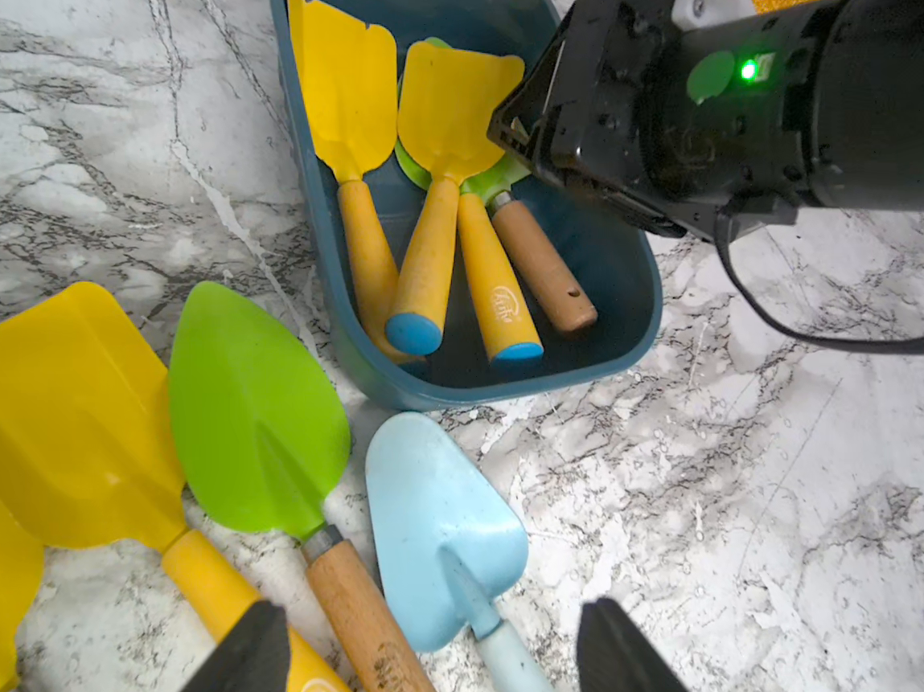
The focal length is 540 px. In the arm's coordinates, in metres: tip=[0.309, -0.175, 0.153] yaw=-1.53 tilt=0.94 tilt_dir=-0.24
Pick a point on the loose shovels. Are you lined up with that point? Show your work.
Loose shovels: at (438, 537)
Going straight down, the gripper lands at: (296, 596)
Offset right in the picture ~ 0.060 m
Offset up in the picture ~ 0.022 m
Picture right, in the arm's axes = (cos(yaw), sin(yaw)) = (cos(-1.53), sin(-1.53)) = (0.041, -0.999)
Picture up, in the arm's axes = (-sin(yaw), cos(yaw)) = (0.999, 0.041)
Move = offset right * picture right + offset up * picture up = 0.060 * (0.041, -0.999) + 0.022 * (0.999, 0.041) = (0.024, -0.059) m
New position = tip + move = (0.309, -0.175) + (0.024, -0.059) = (0.333, -0.234) m
Distance to move = sqrt(0.024**2 + (-0.059)**2) = 0.064 m
Lined up (within 0.02 m)? 0.064 >= 0.02, so no
